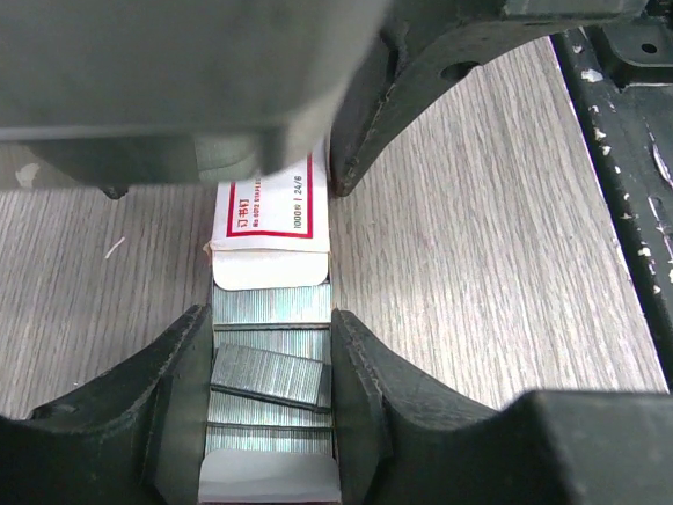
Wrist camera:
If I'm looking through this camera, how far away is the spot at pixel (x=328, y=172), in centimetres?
18 centimetres
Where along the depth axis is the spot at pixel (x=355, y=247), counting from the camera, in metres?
0.17 metres
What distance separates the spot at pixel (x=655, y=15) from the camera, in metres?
0.24 metres
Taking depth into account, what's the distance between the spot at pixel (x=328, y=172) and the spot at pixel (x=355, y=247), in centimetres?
3 centimetres
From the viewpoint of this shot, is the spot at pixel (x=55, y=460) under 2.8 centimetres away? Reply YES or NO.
NO
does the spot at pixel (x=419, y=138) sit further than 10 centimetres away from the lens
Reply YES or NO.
YES
